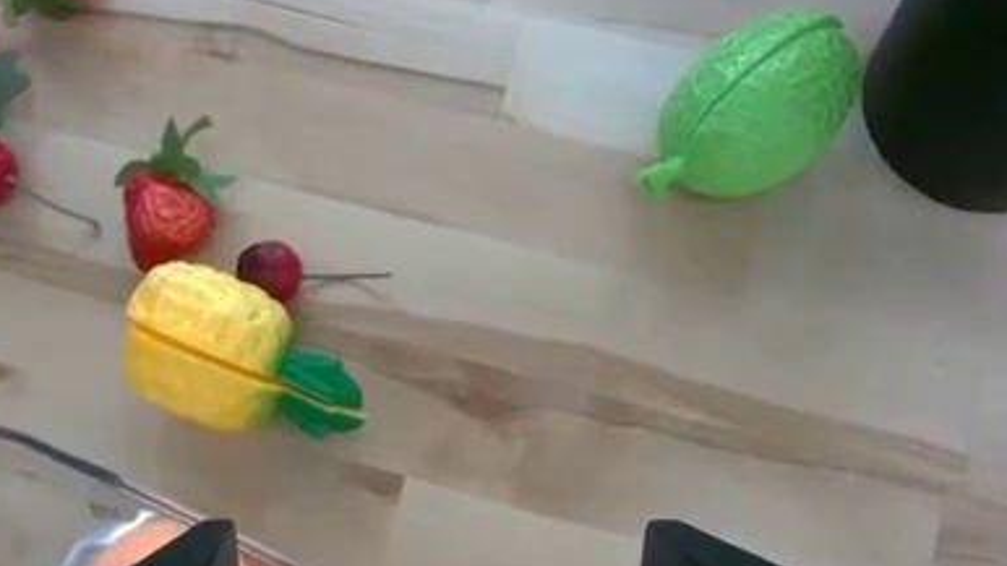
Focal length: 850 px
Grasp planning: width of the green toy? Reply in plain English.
Side to side, the width of the green toy is about 2.6 inches.
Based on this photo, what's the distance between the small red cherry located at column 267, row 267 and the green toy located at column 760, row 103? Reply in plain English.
Measured point to point, the small red cherry located at column 267, row 267 and the green toy located at column 760, row 103 are 6.3 inches apart.
